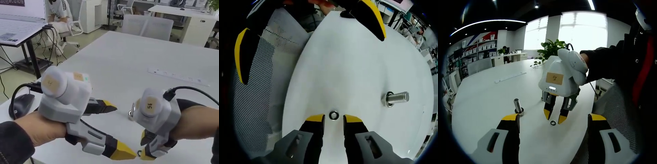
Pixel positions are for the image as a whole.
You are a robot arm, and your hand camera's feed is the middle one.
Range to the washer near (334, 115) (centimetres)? 12.9
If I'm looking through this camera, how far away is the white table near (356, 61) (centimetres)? 15.7
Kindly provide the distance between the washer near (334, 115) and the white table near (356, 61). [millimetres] 127
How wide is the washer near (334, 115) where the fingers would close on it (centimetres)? 1.9
